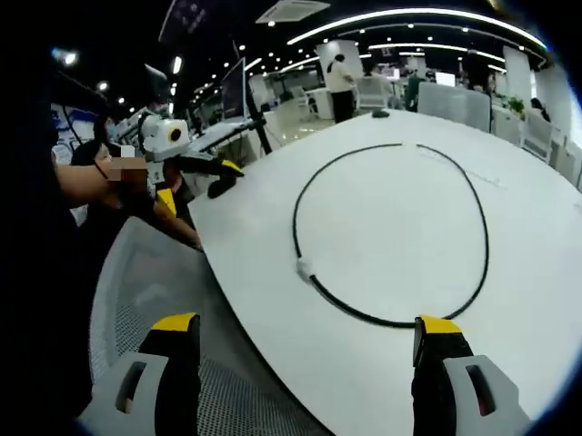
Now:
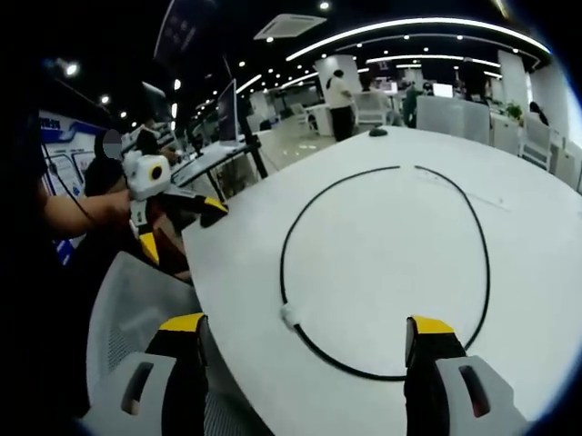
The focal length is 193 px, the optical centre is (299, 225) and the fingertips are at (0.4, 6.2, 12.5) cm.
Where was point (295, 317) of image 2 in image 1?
[310, 268]
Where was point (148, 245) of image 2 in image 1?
[166, 200]
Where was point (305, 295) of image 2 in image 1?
[318, 250]
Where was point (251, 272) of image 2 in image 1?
[263, 234]
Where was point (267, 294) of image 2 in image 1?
[280, 253]
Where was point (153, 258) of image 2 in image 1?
[170, 212]
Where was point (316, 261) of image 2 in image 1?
[327, 220]
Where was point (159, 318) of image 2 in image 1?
[164, 294]
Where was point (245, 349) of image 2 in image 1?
[260, 304]
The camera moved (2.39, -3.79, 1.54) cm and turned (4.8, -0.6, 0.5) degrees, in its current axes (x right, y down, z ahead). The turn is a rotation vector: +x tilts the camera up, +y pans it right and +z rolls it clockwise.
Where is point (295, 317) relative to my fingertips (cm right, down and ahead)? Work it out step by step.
Same point in image 1: (310, 268)
Lens distortion: too large to triangulate
Depth ≈ 23.5 cm
Right of the camera ≈ -0.6 cm
Down from the camera ≈ 12.1 cm
Offset = (right, down, depth) - fingertips = (-0.6, 12.1, 23.5) - (0.4, 6.2, 12.5) = (-1.0, 5.9, 11.0) cm
Is that point where the fingertips would close? no
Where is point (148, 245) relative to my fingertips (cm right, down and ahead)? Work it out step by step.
Same point in image 1: (166, 200)
Lens distortion: too large to triangulate
Depth ≈ 22.1 cm
Right of the camera ≈ -22.4 cm
Down from the camera ≈ 3.0 cm
Offset = (right, down, depth) - fingertips = (-22.4, 3.0, 22.1) - (0.4, 6.2, 12.5) = (-22.8, -3.2, 9.6) cm
Is that point where the fingertips would close? no
